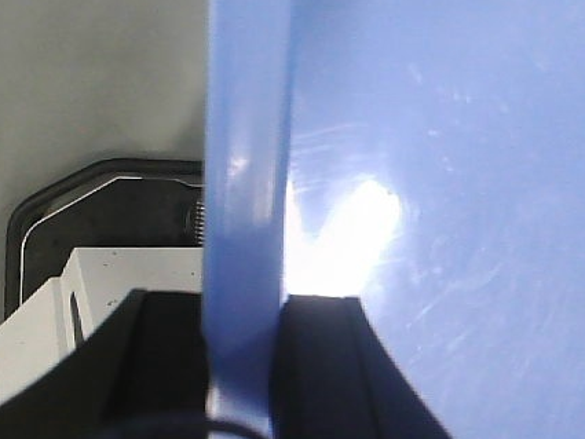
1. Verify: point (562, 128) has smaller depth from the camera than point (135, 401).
nope
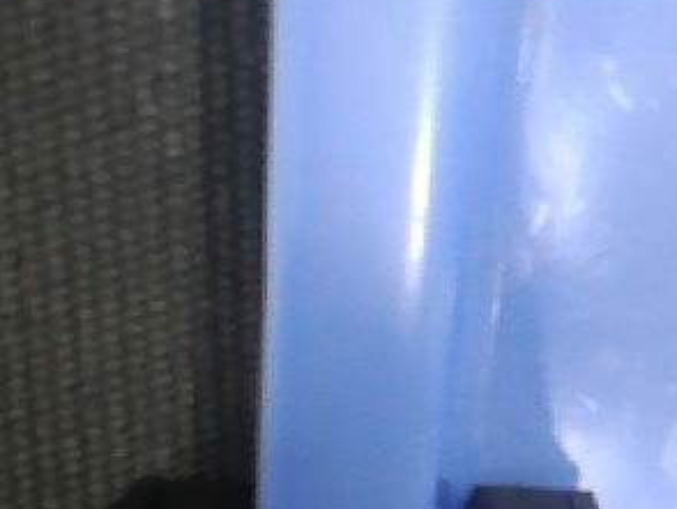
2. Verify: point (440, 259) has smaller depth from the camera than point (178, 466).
yep
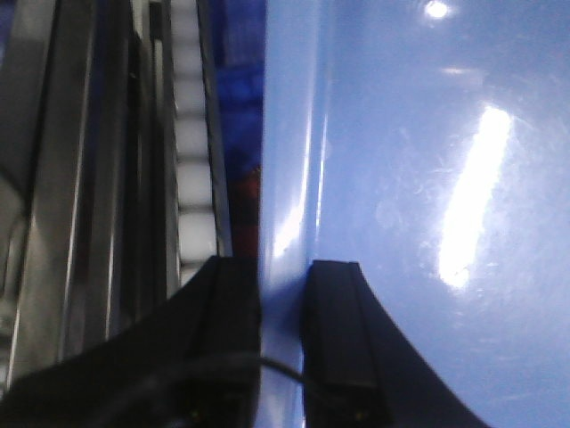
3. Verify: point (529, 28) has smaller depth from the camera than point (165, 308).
nope
